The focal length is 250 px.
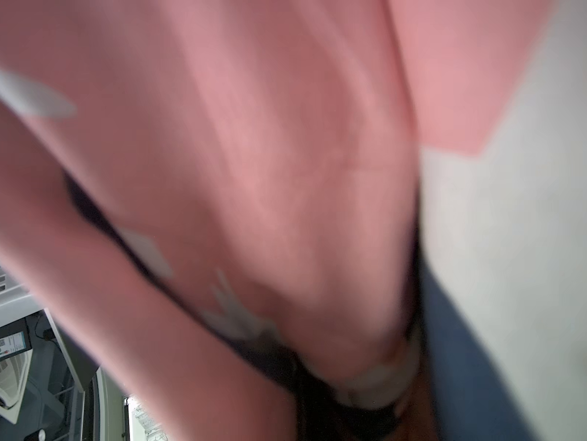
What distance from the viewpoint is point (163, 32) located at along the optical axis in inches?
1.87

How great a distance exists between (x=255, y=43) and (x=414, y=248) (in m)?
0.056

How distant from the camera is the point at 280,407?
68 mm

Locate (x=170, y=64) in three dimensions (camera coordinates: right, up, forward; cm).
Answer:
(-2.5, 2.9, 4.9)

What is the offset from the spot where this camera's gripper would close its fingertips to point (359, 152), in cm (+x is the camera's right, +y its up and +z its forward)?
(1.6, 6.4, -4.1)

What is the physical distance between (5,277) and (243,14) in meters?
0.399

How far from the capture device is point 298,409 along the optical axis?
2.81 inches

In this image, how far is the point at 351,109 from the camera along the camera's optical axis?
52 mm

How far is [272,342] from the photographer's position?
0.244 ft

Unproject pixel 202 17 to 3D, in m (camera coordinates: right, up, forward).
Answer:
(-0.017, 0.035, 0.045)

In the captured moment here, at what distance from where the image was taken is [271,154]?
53 mm

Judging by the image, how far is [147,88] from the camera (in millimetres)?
51

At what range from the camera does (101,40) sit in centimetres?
4.8

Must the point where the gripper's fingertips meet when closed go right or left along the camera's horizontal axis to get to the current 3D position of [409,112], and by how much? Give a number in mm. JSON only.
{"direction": "right", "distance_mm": 25}

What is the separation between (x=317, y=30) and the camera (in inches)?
1.89

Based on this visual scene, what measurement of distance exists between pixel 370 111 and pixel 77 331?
3.16 inches

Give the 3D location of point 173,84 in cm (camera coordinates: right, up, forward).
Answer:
(-2.5, 2.6, 5.0)

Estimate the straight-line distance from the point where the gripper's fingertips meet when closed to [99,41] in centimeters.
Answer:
10.3
